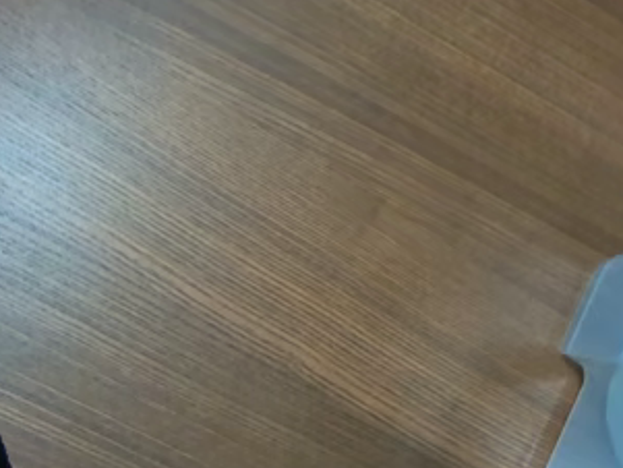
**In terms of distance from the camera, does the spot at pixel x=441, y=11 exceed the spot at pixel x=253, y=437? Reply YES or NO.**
YES

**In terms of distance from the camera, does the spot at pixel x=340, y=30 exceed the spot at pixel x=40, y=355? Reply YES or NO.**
YES

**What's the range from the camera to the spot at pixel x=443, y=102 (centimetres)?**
37.1 centimetres

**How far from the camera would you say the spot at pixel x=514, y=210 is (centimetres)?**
36.8 centimetres

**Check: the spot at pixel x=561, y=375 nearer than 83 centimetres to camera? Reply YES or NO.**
YES

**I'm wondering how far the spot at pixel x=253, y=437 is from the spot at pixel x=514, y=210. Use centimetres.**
18.4 centimetres

